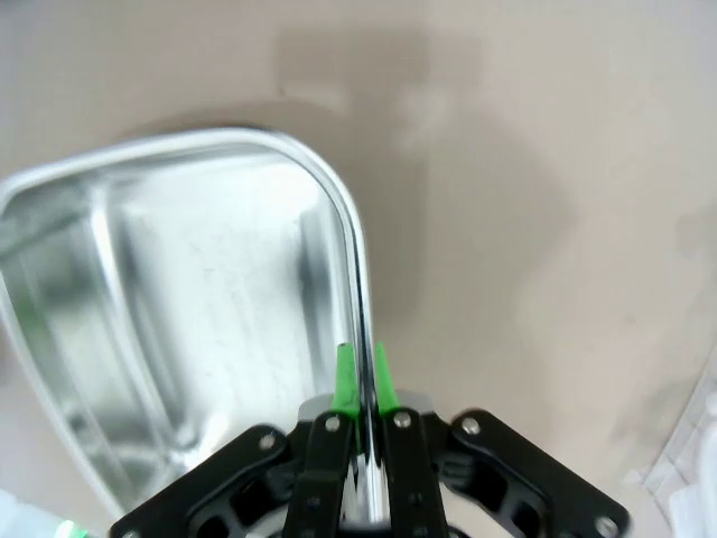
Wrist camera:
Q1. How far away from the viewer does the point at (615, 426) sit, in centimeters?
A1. It's about 20.8 centimeters away.

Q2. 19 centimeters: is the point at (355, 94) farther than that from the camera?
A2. no

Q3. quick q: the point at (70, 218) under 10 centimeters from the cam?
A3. no

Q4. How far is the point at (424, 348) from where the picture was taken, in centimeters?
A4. Looks like 18.9 centimeters.

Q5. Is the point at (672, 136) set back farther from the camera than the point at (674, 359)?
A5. no

